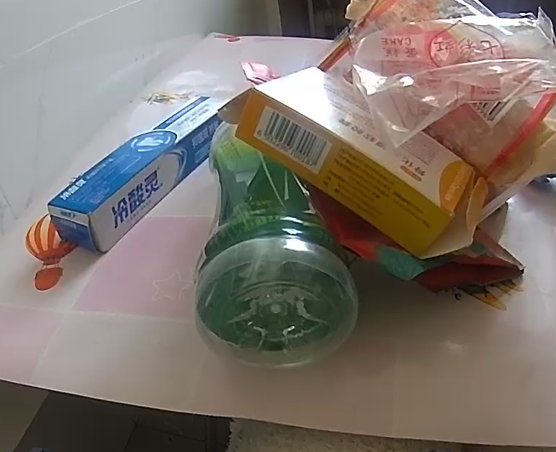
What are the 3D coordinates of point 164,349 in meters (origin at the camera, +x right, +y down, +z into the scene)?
(-0.059, 0.064, 0.218)

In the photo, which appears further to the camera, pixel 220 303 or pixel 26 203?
pixel 26 203

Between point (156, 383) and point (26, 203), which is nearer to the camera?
point (156, 383)

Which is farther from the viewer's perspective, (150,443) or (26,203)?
(150,443)

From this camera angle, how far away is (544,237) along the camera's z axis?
0.921 feet

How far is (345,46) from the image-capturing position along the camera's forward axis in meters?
0.298

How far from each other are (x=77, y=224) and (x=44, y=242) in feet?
0.159

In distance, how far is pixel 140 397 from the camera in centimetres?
19.4

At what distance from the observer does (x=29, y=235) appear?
0.313m

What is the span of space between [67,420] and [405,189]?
1.743 ft

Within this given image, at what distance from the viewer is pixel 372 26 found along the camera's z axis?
10.62 inches

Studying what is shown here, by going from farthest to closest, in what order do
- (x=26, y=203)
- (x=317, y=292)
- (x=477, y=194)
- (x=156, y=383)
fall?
(x=26, y=203) > (x=477, y=194) > (x=156, y=383) > (x=317, y=292)

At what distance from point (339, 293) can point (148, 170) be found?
197 mm

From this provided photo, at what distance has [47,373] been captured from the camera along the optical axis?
0.681ft

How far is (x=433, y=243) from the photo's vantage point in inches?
7.97

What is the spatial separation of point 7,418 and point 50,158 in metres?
0.290

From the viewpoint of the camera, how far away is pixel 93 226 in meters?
0.276

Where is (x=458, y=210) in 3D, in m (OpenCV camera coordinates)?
(0.087, -0.011, 0.201)

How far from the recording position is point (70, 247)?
297mm

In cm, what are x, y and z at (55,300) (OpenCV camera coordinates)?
(-14.2, 4.3, 25.4)

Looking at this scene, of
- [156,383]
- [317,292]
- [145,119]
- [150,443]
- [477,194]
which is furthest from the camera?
[150,443]

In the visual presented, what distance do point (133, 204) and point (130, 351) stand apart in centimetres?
12.6

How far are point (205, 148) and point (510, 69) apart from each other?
25.9 cm
